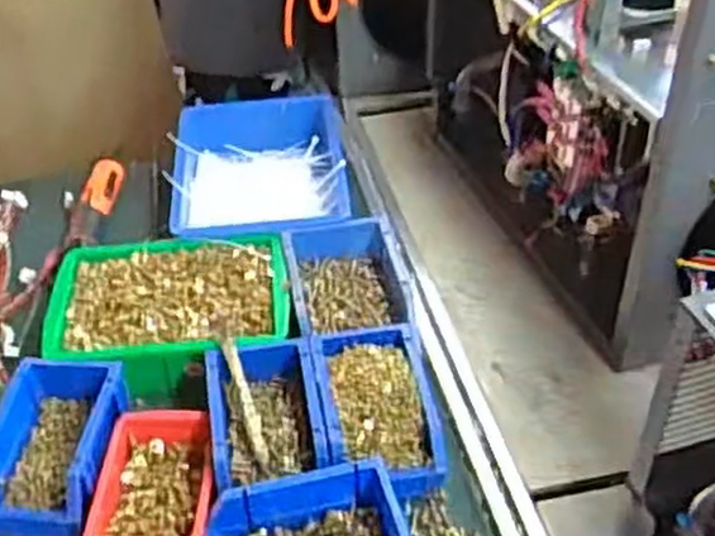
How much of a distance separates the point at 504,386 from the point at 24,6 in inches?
53.60

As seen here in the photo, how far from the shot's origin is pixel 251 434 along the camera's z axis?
0.819 meters

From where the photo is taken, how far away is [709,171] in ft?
2.645

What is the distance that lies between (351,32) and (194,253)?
54.5cm

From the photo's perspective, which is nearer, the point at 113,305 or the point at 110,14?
the point at 113,305

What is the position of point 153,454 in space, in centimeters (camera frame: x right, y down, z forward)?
(-19.0, 17.3, 82.5)

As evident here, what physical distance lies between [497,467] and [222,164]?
56.7 centimetres

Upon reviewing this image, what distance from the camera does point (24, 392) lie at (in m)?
0.835

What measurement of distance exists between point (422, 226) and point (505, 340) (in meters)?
0.253

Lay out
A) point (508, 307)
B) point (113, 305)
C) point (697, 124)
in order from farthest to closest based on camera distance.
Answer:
1. point (508, 307)
2. point (113, 305)
3. point (697, 124)

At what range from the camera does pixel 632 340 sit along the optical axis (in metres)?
0.924

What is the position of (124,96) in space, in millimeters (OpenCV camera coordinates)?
(-511, -376, 1935)

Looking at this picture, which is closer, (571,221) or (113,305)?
(113,305)

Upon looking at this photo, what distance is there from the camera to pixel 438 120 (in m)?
1.306

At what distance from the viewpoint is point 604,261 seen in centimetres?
102.4

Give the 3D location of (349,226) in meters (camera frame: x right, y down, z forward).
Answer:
(-0.010, -0.047, 1.024)

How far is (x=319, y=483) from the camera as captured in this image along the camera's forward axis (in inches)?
30.04

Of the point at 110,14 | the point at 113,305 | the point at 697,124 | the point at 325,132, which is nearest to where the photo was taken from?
the point at 697,124

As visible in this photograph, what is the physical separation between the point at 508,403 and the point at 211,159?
0.533 m

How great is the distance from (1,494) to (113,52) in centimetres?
128.6

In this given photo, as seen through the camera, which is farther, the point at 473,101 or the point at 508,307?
the point at 473,101

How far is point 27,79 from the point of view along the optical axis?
190.2cm

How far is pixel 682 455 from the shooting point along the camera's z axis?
2.354ft
